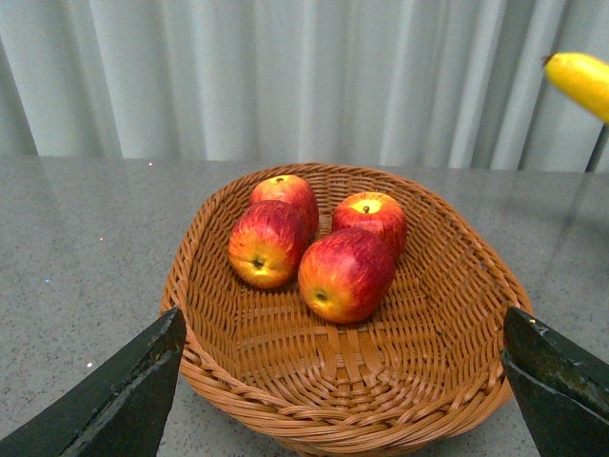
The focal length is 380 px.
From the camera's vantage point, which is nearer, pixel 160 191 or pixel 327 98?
pixel 160 191

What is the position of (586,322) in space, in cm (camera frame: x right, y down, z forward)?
(24.2, 7.5, 32.1)

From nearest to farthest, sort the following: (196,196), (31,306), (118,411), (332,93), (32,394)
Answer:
(118,411) < (32,394) < (31,306) < (196,196) < (332,93)

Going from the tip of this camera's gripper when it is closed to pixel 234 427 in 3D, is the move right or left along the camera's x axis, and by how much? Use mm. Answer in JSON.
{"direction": "left", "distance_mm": 52}

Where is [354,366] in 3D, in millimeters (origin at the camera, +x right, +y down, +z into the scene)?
(35, 91, 260)

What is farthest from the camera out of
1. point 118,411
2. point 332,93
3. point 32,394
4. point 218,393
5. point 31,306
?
point 332,93

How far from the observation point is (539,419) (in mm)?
84

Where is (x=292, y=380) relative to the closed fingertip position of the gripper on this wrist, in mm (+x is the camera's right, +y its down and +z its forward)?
(-16, 74, 147)

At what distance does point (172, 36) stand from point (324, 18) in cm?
24.5

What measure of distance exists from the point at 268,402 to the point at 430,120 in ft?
1.961

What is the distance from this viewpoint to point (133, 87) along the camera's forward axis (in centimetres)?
61.3

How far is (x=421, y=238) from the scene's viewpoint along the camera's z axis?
14.46 inches

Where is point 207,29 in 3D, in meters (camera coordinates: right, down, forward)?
(-0.144, -0.306, 0.565)

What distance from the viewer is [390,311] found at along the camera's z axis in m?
0.311

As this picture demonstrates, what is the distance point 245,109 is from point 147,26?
0.630 feet

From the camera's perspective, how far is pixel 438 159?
2.214 ft

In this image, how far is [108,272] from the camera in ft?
1.218

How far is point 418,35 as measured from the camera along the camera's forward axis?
0.565m

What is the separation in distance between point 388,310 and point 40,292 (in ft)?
1.025

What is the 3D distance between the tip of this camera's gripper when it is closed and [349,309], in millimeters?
172

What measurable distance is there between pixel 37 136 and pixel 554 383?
0.802m

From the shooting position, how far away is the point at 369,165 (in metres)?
0.680

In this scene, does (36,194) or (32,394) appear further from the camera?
(36,194)

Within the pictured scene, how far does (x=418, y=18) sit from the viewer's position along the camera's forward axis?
1.811 feet

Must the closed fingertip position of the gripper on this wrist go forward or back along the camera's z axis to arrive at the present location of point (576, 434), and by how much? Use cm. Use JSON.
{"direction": "back", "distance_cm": 2.7}

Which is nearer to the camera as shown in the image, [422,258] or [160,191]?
[422,258]

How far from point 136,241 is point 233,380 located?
29.4 cm
